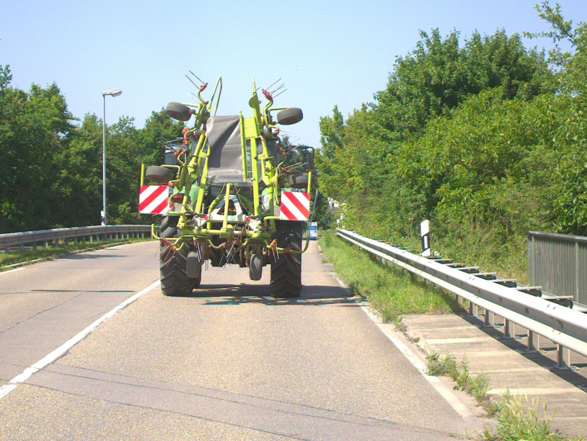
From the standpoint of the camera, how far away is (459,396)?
1105 centimetres

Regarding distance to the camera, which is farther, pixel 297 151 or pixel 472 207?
pixel 472 207

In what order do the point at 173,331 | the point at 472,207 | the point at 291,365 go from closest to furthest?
the point at 291,365, the point at 173,331, the point at 472,207

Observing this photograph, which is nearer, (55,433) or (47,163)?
(55,433)

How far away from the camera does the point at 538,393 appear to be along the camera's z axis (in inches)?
417

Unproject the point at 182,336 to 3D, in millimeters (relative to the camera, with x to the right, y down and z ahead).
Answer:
(-1287, 1329, 15791)

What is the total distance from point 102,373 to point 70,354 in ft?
5.04

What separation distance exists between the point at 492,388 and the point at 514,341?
4040 millimetres

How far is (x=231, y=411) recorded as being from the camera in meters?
9.98

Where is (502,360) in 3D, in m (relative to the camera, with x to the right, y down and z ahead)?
(1.94, 1.29, 12.78)

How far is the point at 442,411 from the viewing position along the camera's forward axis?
10.3m

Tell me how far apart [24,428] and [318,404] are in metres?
2.51

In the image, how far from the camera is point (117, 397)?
10.8m

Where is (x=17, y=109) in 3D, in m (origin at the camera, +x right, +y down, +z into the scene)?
(-11.94, -4.76, 58.99)

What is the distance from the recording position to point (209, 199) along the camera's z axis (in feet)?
66.6

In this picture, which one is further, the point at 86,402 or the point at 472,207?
the point at 472,207

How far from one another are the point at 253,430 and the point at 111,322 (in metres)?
8.48

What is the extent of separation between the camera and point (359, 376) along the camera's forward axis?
12240mm

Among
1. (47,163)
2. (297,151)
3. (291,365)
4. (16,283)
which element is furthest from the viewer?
(47,163)

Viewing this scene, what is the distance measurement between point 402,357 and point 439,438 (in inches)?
186

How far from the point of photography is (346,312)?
1943cm

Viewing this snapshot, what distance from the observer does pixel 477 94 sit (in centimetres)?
3992

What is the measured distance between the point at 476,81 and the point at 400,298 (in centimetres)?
2079
